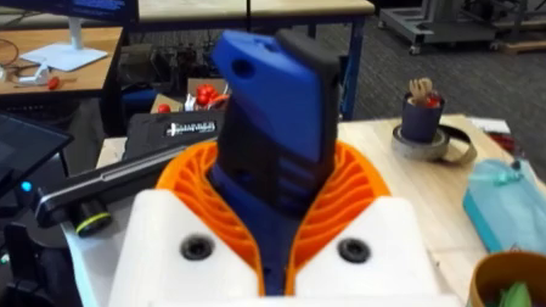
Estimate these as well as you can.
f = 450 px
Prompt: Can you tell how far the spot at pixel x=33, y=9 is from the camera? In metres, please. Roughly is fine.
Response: 1.5 m, roughly.

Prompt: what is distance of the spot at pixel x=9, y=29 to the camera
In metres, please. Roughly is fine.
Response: It's 1.9 m away.

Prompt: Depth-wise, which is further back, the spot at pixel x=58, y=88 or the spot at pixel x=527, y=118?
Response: That would be the spot at pixel x=527, y=118.

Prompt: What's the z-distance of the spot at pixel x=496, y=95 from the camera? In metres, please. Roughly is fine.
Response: 2.9 m.

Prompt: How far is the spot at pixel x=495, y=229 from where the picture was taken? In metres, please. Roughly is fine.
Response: 0.6 m or so.

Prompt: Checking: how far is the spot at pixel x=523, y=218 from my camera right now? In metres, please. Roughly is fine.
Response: Roughly 0.6 m from the viewpoint.

